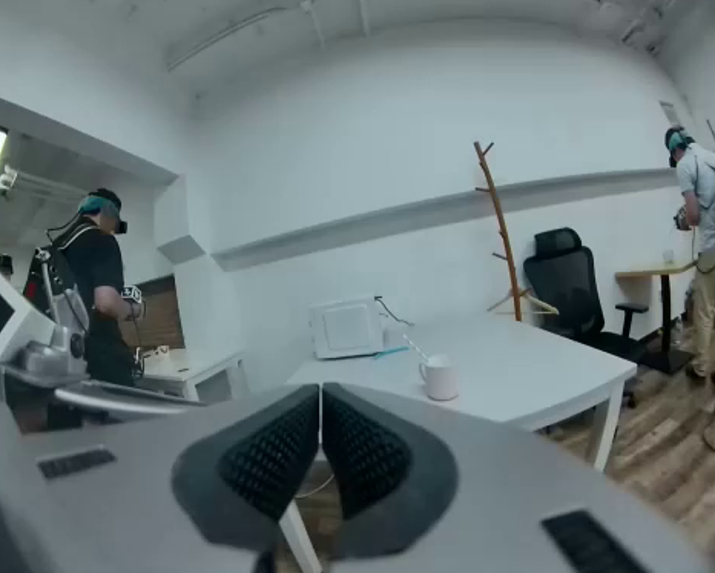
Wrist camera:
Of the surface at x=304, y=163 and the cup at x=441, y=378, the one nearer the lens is the cup at x=441, y=378.
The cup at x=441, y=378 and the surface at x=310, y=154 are 155 cm apart.
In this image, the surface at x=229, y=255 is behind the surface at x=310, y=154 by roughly 26 cm.
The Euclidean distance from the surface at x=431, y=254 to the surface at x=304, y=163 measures 108 cm.
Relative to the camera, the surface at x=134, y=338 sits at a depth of 188 cm.
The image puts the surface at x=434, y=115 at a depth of 136 cm.
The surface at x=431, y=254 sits 154 cm from the camera.
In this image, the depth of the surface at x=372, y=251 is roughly 158 cm.
